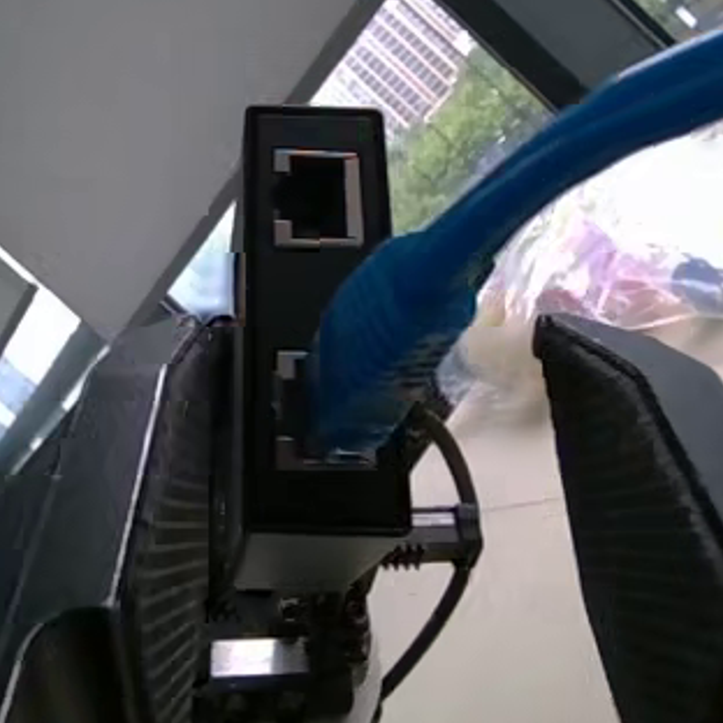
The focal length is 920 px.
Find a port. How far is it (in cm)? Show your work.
Location: (316, 184)
Edges: (318, 151), (318, 246)
Apparent span = 246 − 151 = 95 px
True span ≈ 1.3 cm
Depth = focal length × true span / apparent span = 920 × 1.3 / 95 = 12.6 cm
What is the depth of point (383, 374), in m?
0.083
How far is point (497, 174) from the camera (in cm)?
6.6
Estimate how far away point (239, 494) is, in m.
0.105
